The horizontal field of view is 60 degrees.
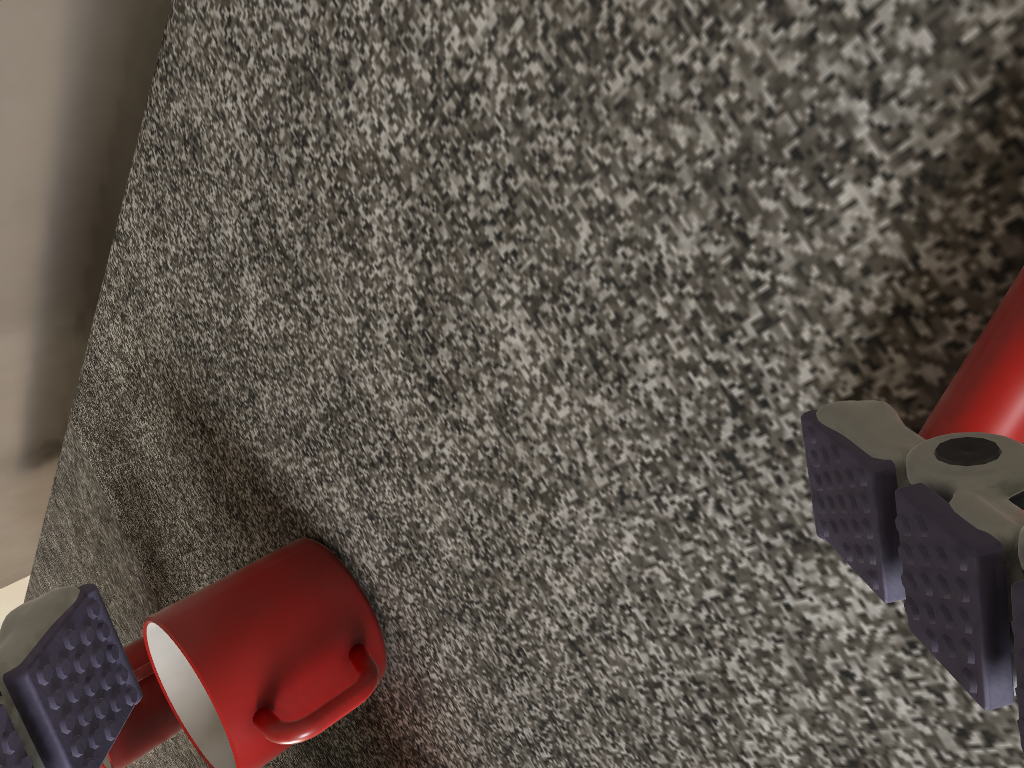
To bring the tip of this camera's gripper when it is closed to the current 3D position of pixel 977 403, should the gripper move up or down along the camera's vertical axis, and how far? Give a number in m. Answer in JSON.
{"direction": "up", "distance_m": 0.024}

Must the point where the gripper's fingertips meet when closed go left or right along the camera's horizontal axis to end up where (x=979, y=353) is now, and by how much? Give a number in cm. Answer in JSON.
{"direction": "right", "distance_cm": 10.9}

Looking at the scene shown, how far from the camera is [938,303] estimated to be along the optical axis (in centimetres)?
21.1

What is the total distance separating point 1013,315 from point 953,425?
0.03 meters

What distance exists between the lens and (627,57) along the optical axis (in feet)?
0.82

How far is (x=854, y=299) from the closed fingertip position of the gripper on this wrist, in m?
0.13

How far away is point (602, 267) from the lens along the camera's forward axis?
28.6 centimetres

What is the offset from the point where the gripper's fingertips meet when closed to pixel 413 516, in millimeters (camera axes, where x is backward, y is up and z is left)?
(-292, -37, 41)

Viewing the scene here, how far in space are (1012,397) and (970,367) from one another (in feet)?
0.04

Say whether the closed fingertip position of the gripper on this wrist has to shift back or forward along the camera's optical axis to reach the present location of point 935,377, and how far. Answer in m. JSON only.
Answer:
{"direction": "forward", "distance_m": 0.072}

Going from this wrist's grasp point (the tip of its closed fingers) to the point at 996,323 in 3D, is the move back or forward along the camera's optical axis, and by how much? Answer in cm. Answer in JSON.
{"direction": "forward", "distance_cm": 4.1}

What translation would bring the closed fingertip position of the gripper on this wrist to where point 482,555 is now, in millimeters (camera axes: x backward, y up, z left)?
(-258, -50, 5)

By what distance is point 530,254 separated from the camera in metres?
0.31

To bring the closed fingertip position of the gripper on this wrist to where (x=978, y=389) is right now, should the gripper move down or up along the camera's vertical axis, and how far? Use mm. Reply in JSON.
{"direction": "up", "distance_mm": 27}

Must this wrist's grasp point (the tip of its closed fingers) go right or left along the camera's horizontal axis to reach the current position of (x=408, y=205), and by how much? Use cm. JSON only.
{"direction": "left", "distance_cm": 3.3}

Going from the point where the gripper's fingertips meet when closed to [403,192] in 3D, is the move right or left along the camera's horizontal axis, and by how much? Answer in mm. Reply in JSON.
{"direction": "left", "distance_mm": 34}

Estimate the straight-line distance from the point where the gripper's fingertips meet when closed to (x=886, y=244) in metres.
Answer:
0.14

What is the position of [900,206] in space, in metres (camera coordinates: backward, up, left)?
(-0.209, 0.042, -0.091)

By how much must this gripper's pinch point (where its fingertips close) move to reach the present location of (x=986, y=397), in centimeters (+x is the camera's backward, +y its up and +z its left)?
(-4.4, 2.5, -11.0)
